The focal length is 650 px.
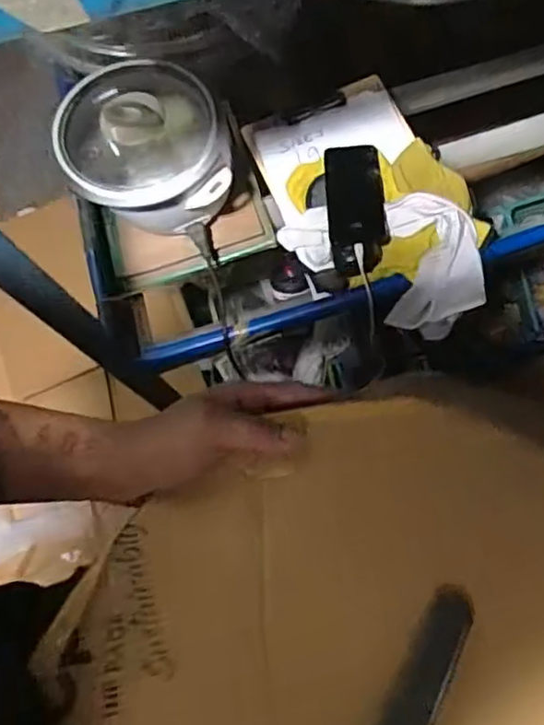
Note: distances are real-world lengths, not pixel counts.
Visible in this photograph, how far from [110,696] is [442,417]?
25.3 centimetres

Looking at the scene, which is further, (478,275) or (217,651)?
(478,275)

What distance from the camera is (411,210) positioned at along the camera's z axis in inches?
35.21

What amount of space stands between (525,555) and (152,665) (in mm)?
237

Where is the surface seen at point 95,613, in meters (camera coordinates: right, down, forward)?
(-0.097, 0.145, 0.438)

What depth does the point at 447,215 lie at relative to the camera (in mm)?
863

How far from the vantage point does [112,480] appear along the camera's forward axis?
17.82 inches

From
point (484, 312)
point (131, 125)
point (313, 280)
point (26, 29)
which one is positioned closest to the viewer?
point (26, 29)

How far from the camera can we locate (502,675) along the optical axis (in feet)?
1.350

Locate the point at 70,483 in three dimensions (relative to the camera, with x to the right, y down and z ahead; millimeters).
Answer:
(-120, 72, 462)

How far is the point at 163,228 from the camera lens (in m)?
0.925

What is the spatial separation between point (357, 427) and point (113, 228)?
622mm

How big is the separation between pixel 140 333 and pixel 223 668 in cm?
60.4

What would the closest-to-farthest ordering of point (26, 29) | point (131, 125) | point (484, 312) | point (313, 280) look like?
point (26, 29), point (131, 125), point (313, 280), point (484, 312)

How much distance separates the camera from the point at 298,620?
436 mm

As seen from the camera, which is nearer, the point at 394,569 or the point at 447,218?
the point at 394,569

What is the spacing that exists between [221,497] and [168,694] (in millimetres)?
110

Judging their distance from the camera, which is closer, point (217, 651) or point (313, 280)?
point (217, 651)

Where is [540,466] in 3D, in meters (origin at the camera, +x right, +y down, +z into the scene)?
(0.183, 0.070, 0.424)

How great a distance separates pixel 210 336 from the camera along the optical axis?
35.43 inches

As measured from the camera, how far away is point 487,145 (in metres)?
0.959

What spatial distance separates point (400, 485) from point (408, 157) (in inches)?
24.18

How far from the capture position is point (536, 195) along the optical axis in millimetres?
1356
